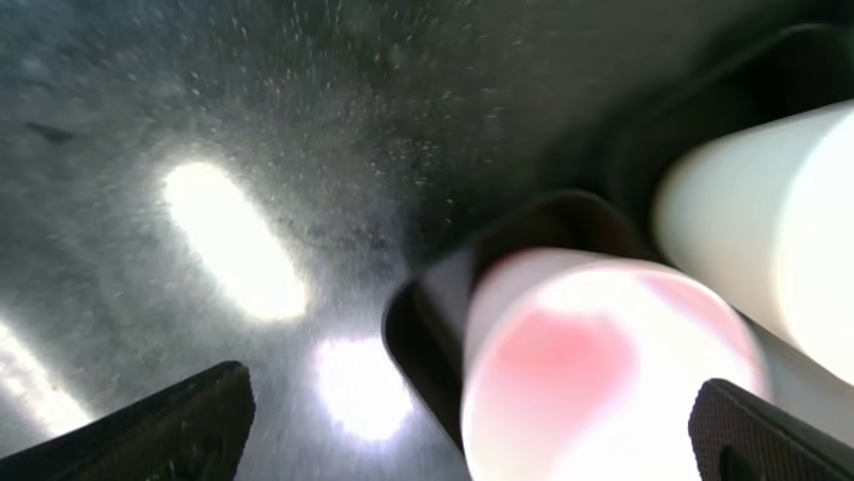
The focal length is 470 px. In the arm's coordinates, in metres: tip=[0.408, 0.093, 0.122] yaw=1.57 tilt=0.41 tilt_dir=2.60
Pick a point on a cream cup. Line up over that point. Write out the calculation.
Cream cup: pixel (801, 215)
Going straight down, the gripper lands at: (412, 320)
Error right in the picture: about 0.091 m
Error up in the picture: about 0.045 m
Picture right, in the arm's axes = (cos(yaw), sin(yaw)) = (cos(1.57), sin(1.57)) = (0.001, 1.000)
Picture up, in the arm's axes = (-sin(yaw), cos(yaw)) = (-1.000, 0.001)
Move = error right * picture right + error up * picture up = 0.091 * (0.001, 1.000) + 0.045 * (-1.000, 0.001) = (-0.045, 0.091) m
Goal = tip + move = (0.408, 0.093) + (-0.045, 0.091) = (0.363, 0.184) m
Distance to move = sqrt((-0.045)^2 + 0.091^2) = 0.102 m
Lined up before moving (within 0.02 m)? 0.102 >= 0.02, so no
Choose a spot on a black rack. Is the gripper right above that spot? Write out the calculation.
Black rack: pixel (422, 322)
Going straight down, the gripper lands at: (412, 320)
Error right in the picture: about 0.004 m
Error up in the picture: about -0.001 m
Picture right, in the arm's axes = (cos(yaw), sin(yaw)) = (cos(1.57), sin(1.57)) = (0.001, 1.000)
Picture up, in the arm's axes = (-sin(yaw), cos(yaw)) = (-1.000, 0.001)
Move = error right * picture right + error up * picture up = 0.004 * (0.001, 1.000) + (-0.001) * (-1.000, 0.001) = (0.001, 0.004) m
Goal = tip + move = (0.408, 0.093) + (0.001, 0.004) = (0.409, 0.097) m
Distance to move = sqrt(0.001^2 + 0.004^2) = 0.004 m
Lined up (within 0.02 m)? 0.004 < 0.02, so yes
